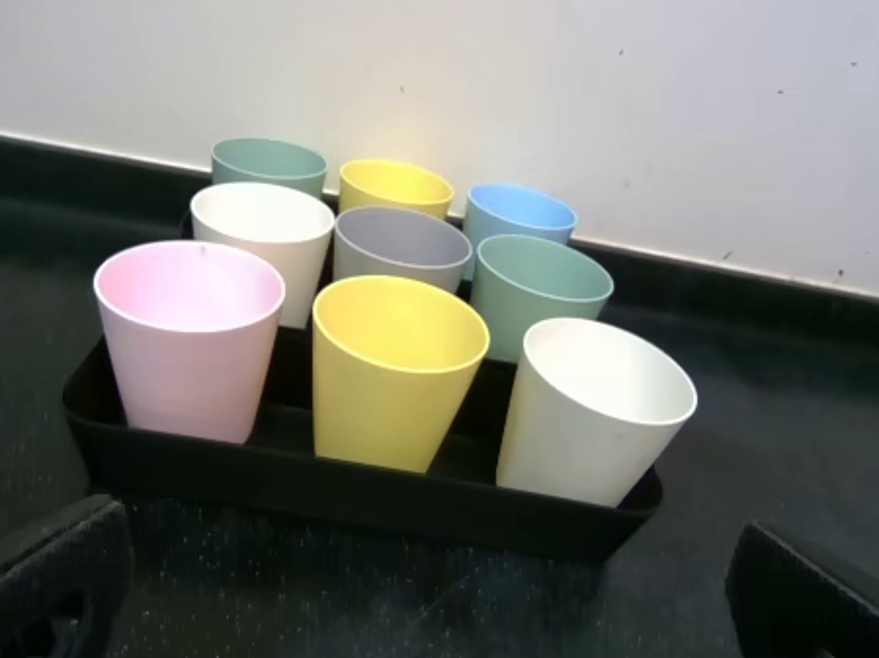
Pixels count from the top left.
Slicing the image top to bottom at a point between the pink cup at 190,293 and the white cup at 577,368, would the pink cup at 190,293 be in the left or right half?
left

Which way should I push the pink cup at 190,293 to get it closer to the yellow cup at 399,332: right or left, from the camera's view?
right

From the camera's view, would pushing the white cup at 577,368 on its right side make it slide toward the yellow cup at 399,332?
yes

